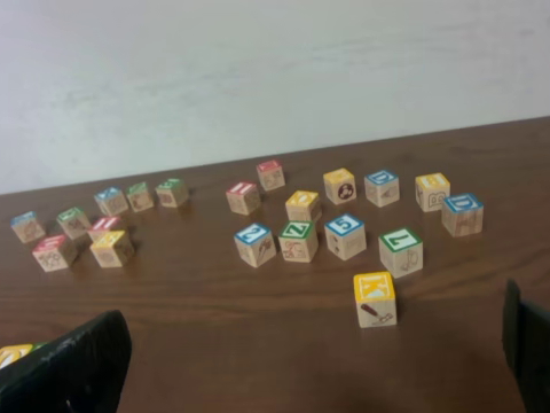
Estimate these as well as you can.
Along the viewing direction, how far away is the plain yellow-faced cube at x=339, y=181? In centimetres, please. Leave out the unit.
45.3
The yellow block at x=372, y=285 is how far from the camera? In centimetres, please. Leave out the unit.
29.7
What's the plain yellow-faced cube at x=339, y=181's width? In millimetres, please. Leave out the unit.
35
